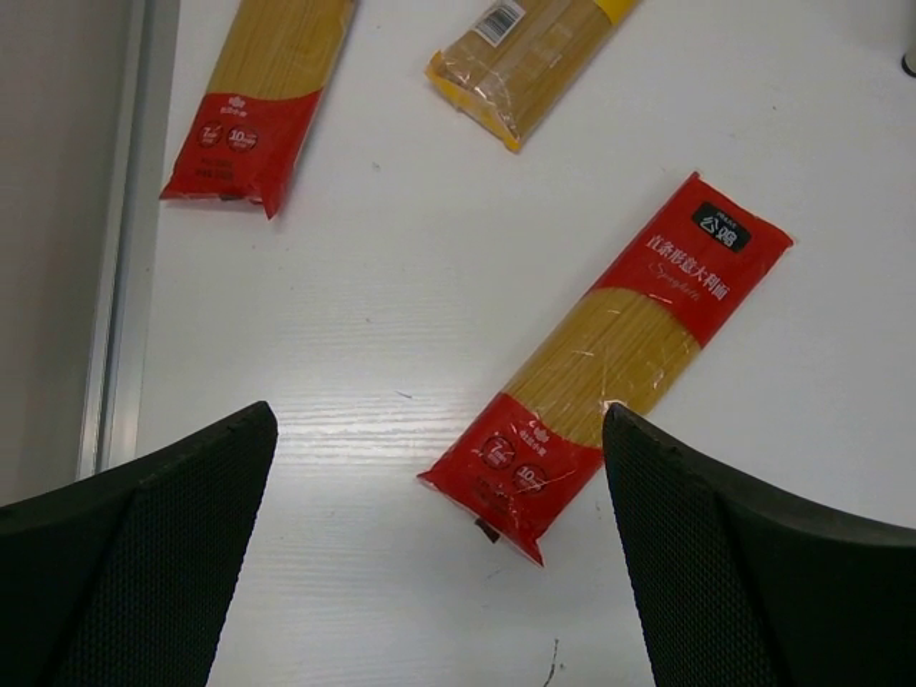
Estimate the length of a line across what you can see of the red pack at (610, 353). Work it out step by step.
True size: about 27.2 cm
Endpoints: (480, 519), (730, 200)
Apparent size = sqrt((730 - 480)^2 + (519 - 200)^2) = 405 px
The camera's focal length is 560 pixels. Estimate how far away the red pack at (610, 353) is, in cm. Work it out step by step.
Distance = focal length * true size / apparent size = 560 * 27.2 / 405 = 37.6 cm
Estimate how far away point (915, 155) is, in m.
0.431
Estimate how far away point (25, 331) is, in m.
0.381
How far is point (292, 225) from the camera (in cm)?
39.8
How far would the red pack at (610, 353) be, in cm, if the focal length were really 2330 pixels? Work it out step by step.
Distance = focal length * true size / apparent size = 2330 * 27.2 / 405 = 156.5 cm
